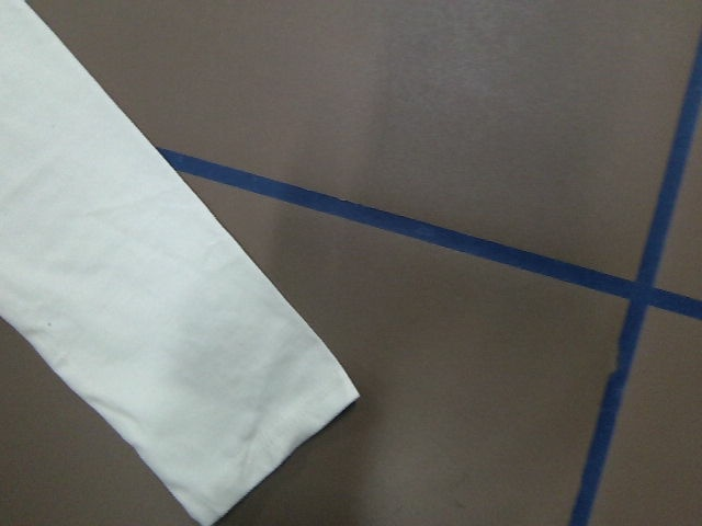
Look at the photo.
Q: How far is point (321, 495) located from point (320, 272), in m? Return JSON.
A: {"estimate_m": 0.118}
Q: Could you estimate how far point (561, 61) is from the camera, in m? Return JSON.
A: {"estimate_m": 0.267}
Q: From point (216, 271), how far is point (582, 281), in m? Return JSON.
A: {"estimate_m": 0.191}
